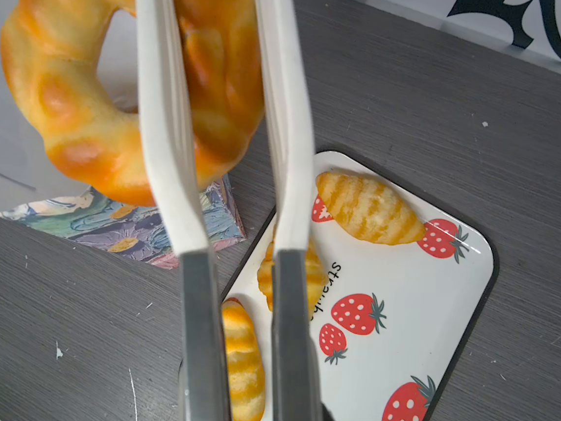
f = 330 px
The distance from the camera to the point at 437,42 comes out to 50.2 cm.
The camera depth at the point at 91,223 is 21.2 cm.
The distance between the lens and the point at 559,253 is 42.7 cm.
